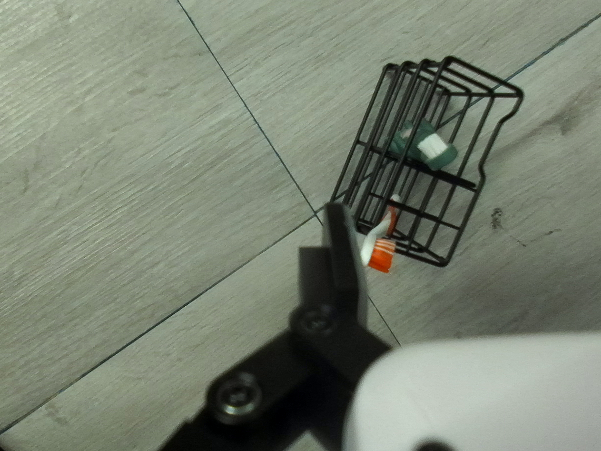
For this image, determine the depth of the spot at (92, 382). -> 40.2 cm
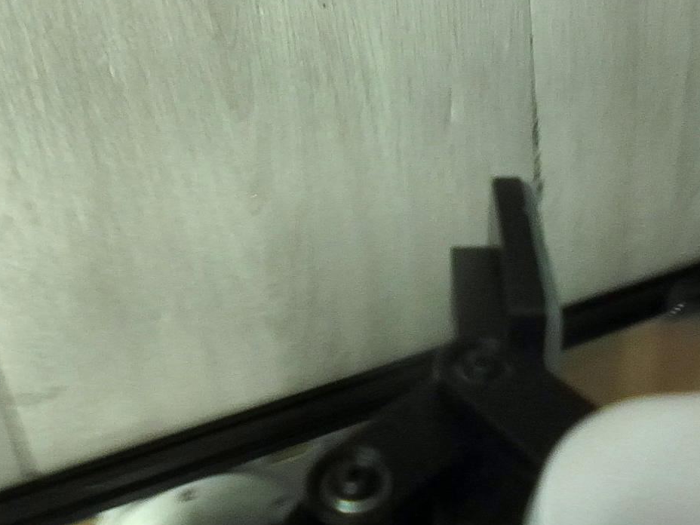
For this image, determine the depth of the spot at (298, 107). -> 41.8 cm
